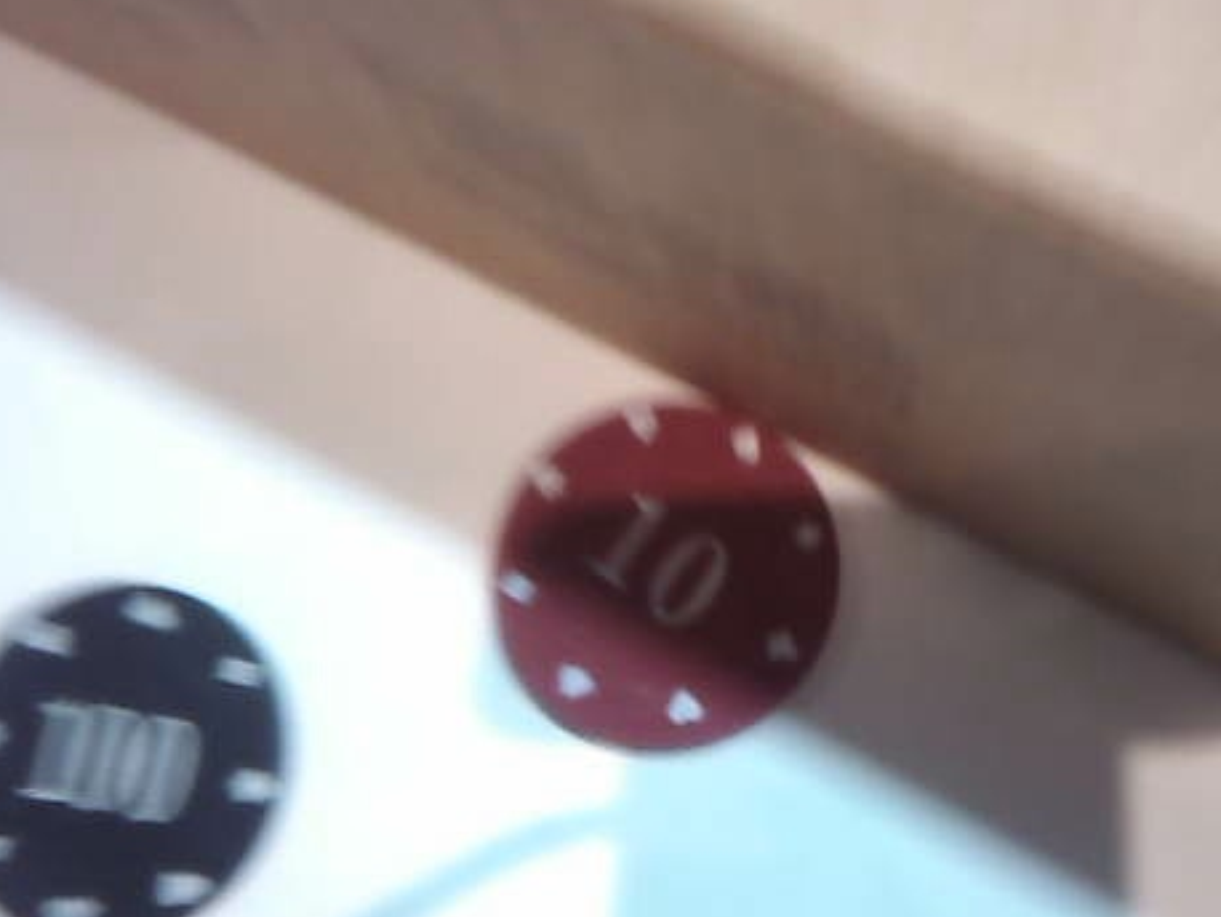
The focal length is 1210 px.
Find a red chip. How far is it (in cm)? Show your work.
Position in the image: (667, 571)
Edges: (494, 577), (841, 577)
Size in the image = 841 - 494 = 347 px
Real size ≈ 3.8 cm
Distance from the camera = focal length * real size / size in the image = 1210 * 3.8 / 347 = 13.3 cm
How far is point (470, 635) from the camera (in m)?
0.13
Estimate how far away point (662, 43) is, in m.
0.07
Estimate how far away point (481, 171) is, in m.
0.11
